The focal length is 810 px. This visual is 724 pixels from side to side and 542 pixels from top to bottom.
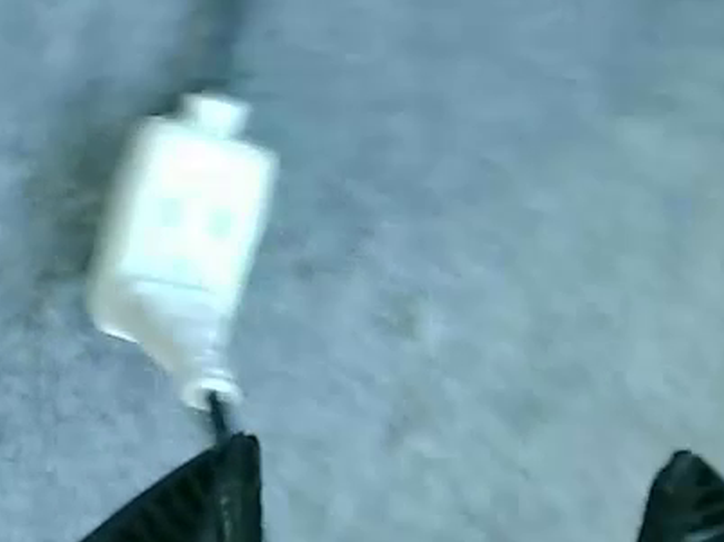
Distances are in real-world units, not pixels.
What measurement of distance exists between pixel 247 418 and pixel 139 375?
0.031 m

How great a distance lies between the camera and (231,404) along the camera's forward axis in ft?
0.706

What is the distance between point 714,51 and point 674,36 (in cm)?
1.2

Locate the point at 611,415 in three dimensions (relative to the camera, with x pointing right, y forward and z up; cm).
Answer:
(7.4, 24.2, -4.3)

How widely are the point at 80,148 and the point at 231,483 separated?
0.361 ft

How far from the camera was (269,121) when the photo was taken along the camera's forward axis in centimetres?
20.0

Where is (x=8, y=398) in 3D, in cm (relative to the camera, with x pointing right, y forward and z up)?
(-9.0, 20.2, -3.2)

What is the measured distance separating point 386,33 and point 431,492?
0.128m

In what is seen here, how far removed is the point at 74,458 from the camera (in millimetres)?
210

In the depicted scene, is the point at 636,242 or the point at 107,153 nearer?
the point at 107,153

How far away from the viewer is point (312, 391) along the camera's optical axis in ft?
0.720

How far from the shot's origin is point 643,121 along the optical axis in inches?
8.69

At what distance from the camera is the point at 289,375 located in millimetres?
217

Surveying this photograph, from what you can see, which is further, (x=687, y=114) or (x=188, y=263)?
(x=687, y=114)

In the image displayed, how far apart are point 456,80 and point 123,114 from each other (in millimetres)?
82

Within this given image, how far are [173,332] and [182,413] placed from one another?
3.6 centimetres

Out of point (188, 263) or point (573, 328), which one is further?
point (573, 328)

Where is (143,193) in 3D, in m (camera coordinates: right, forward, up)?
(-0.051, 0.188, 0.018)

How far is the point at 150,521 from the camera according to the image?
104 millimetres

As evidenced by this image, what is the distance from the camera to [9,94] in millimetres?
186

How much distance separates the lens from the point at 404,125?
20.7 centimetres
